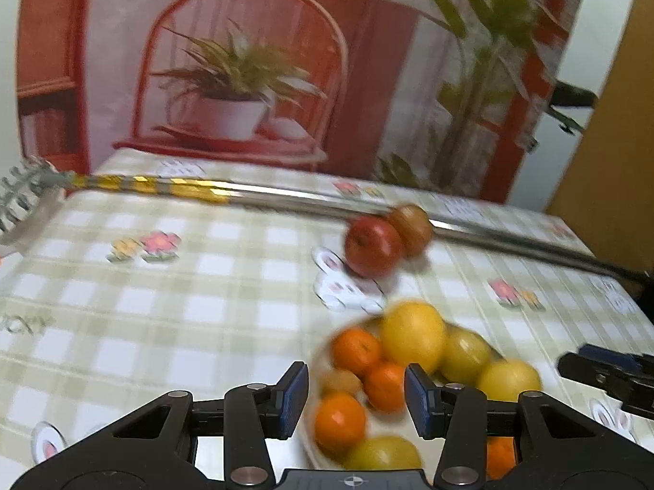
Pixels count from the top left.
If a zoomed-in crop is centered on the red apple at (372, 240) and I want it on the potted plant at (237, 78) instead, which way do I slide the crop, right or left?
left
Would it be a mistake to describe the red apple as being to the left of the potted plant in this photo?
yes
